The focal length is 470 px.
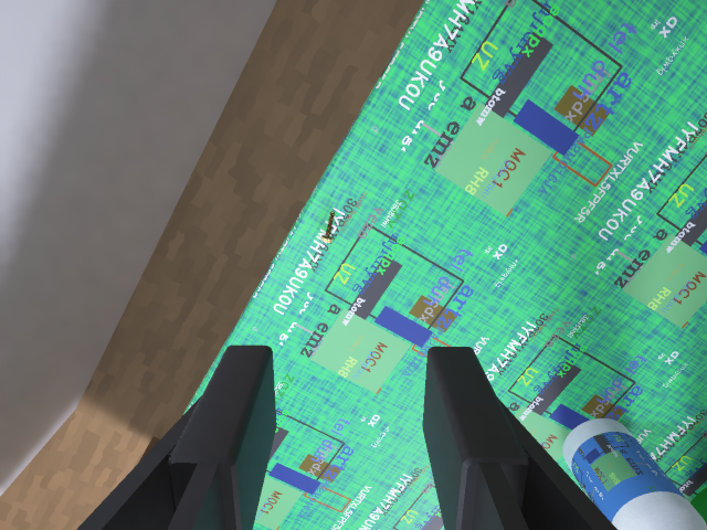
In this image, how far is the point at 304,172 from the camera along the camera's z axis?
108.0cm

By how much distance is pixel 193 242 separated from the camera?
1.132 metres

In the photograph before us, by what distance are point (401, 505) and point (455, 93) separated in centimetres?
31.1

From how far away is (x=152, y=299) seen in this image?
118.1 cm

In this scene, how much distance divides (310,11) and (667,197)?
0.877 metres

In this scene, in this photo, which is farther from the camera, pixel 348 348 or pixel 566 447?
pixel 566 447

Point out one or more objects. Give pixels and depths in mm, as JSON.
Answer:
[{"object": "bottle", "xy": [625, 479], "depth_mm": 298}, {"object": "bolt", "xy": [329, 224], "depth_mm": 291}]

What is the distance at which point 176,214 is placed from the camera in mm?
1108

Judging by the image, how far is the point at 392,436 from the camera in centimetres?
35.2

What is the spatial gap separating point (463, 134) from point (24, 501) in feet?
5.642

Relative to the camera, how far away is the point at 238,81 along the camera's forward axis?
1.011 metres

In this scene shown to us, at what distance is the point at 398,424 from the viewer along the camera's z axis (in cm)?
34.9

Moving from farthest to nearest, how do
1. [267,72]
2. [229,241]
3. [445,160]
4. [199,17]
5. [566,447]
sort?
[229,241], [267,72], [199,17], [566,447], [445,160]

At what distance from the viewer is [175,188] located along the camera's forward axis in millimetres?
999

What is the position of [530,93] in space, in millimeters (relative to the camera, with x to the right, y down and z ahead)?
(103, -100, 271)

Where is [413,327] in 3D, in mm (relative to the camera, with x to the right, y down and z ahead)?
(41, 43, 322)

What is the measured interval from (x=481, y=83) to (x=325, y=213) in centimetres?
11.9

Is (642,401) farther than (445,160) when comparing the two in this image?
Yes
